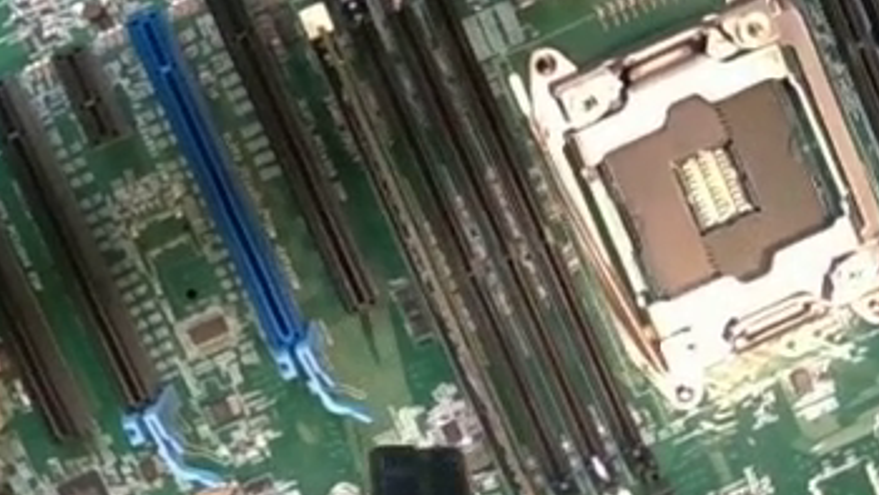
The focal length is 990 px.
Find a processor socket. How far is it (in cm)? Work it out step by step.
Position in the image: (706, 182)
Opposite edges: (656, 44), (780, 335)
Span in pixels = √((780 − 656)² + (335 − 44)²) = 316 px
True span ≈ 8.3 cm
Distance = focal length × true span / span in pixels = 990 × 8.3 / 316 = 26.0 cm
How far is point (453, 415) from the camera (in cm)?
25.9
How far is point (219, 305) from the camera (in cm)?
25.7
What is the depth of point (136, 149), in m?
0.255
